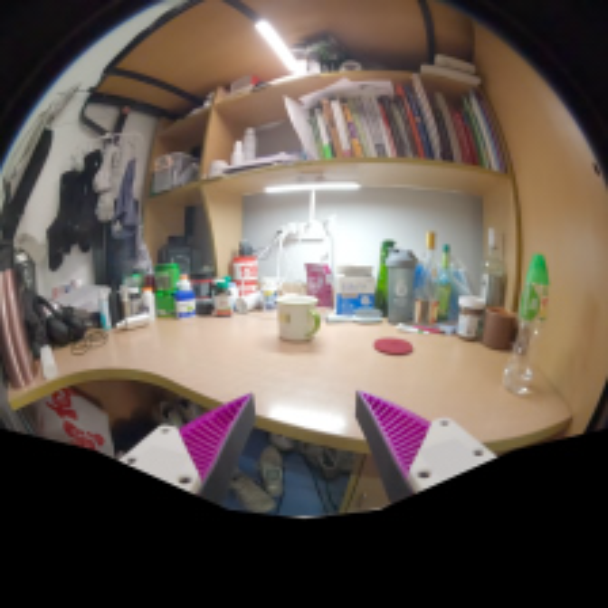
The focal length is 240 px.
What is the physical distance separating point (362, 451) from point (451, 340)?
0.429 meters

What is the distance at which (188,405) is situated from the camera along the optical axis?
2.816 ft

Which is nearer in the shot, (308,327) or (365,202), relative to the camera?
(308,327)

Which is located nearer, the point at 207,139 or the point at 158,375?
the point at 158,375

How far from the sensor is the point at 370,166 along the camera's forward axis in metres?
0.550

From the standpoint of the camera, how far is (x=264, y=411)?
28.6 centimetres

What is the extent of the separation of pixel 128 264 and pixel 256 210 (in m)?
0.635

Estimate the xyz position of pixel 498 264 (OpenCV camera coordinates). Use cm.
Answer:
(57.4, -11.3, 51.7)

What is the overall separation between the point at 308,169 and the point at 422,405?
24.89 inches

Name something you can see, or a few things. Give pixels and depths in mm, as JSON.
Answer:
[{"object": "mug", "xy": [299, 321], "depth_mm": 526}]

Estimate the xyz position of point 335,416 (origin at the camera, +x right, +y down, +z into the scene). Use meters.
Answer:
(0.039, 0.145, 0.277)

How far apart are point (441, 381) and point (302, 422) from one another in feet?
0.804

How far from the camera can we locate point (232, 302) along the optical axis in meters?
0.750

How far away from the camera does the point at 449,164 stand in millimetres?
443

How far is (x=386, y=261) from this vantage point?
2.150ft

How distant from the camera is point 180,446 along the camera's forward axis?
79 mm

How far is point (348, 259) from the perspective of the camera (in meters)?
0.972
